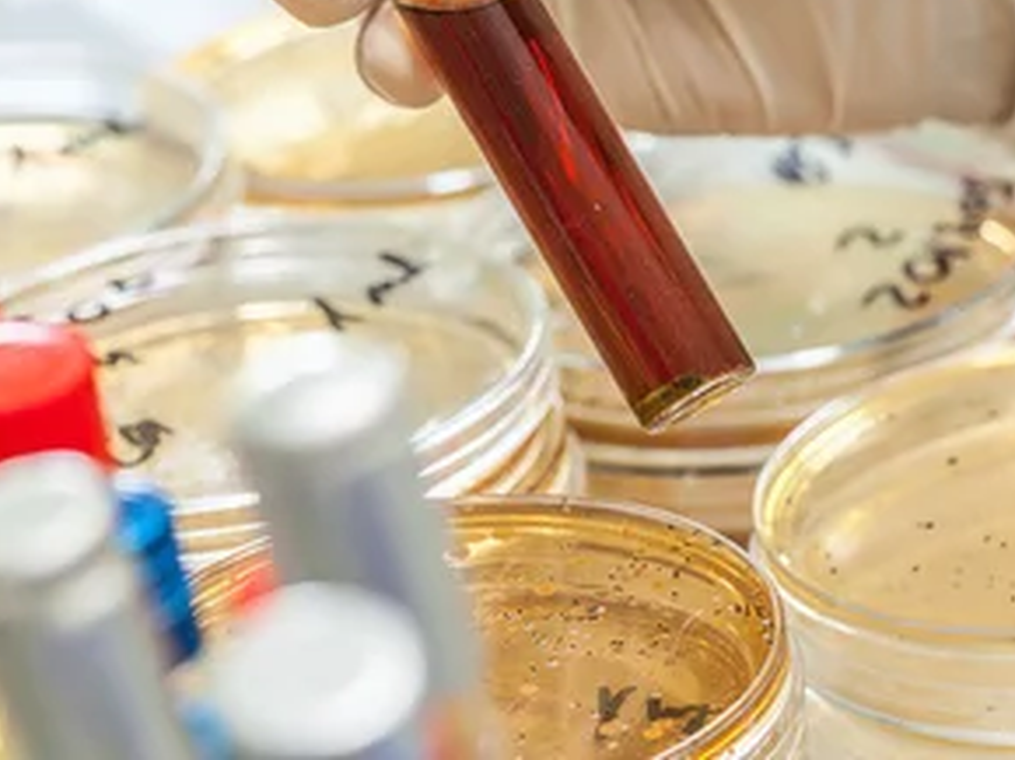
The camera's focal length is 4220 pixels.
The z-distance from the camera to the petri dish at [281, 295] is 69 centimeters.
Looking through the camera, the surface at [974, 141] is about 75 centimeters away.
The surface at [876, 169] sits 76 centimeters from the camera.
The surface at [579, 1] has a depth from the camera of 70 centimeters.
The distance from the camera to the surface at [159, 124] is 76 centimeters.
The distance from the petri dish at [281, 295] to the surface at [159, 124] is 8 centimeters.
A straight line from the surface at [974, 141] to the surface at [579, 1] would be 9 centimeters long.
